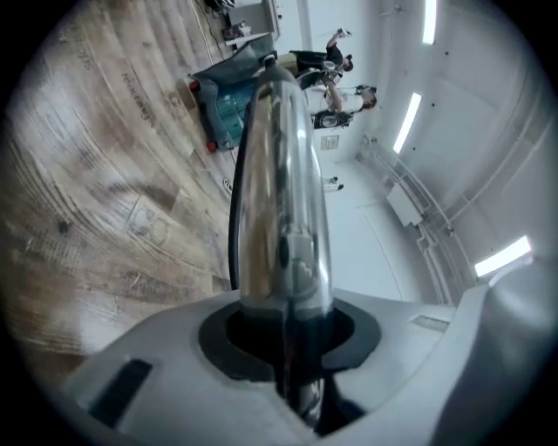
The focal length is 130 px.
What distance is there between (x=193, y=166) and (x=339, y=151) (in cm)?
416.5

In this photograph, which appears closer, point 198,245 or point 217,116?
point 198,245

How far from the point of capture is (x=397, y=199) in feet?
8.081

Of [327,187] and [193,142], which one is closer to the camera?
[193,142]

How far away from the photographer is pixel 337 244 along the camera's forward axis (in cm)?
253.4

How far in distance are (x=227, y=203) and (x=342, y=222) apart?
2679 mm

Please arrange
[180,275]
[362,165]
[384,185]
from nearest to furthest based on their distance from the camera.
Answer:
[180,275]
[384,185]
[362,165]

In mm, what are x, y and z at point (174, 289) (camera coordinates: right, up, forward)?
(-227, -148, 210)

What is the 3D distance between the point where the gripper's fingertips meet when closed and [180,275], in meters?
0.282

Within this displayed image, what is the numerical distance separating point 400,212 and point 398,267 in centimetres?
122.8

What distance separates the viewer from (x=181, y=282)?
0.235 meters

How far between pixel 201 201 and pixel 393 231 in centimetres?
344.0

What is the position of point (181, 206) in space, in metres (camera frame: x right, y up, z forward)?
(-0.268, 0.031, 0.297)

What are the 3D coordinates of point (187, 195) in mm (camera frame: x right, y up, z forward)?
(-275, 67, 328)

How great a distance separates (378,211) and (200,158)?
11.575 feet

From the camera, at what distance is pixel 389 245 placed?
2.327m

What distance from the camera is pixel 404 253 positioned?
85.08 inches

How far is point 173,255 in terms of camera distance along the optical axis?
0.779ft

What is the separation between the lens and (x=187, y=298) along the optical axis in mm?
234

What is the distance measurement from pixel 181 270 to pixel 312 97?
145.0cm

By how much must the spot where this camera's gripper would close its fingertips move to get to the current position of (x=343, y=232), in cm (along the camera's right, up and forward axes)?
(126.7, -23.3, 254.8)

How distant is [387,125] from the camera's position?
228.0 centimetres

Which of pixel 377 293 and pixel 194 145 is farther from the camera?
pixel 377 293

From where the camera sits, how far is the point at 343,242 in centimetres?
253.7

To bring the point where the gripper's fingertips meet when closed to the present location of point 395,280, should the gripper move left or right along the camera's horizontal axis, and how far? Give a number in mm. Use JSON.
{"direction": "right", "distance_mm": 2115}

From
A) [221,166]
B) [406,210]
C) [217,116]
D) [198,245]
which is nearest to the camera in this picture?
[198,245]

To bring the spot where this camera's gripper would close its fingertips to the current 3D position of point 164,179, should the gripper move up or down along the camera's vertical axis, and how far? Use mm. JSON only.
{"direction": "up", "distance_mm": 145}
